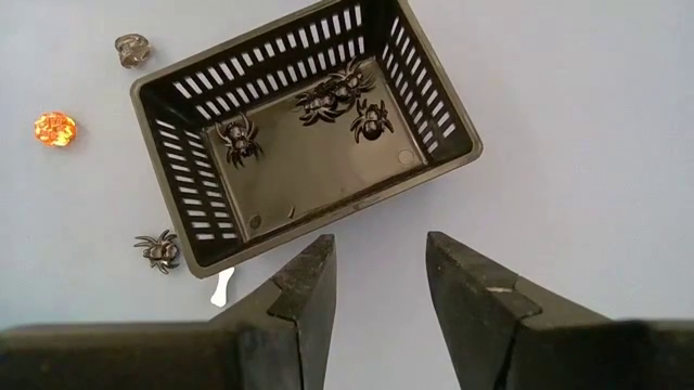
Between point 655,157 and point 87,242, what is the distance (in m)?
0.370

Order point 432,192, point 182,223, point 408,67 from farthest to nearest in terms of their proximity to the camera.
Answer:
1. point 432,192
2. point 408,67
3. point 182,223

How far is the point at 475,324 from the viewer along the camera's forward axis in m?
0.073

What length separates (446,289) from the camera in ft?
0.287

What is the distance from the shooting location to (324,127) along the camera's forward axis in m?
0.233

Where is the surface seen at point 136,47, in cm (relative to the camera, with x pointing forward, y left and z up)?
(24.2, 14.4, 10.2)

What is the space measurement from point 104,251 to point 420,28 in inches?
9.37

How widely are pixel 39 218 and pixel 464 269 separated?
11.13 inches

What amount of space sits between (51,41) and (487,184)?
327mm

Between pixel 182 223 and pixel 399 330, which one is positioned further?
pixel 399 330

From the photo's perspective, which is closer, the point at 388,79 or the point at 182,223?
the point at 182,223

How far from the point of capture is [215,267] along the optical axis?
0.557ft

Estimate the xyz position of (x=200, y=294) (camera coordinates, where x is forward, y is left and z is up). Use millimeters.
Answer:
(222, 91, -63)

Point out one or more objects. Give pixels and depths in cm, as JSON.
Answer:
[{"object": "black tray", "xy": [309, 130], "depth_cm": 23.3}, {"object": "orange pumpkin", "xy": [54, 129], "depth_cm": 23.8}, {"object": "greyish trinket", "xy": [131, 49], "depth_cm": 24.1}, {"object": "spider", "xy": [158, 249], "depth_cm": 22.5}]

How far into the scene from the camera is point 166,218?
23.2 cm

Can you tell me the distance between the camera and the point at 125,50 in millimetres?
241

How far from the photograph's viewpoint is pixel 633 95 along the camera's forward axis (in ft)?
0.744

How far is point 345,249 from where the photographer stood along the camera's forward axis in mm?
221
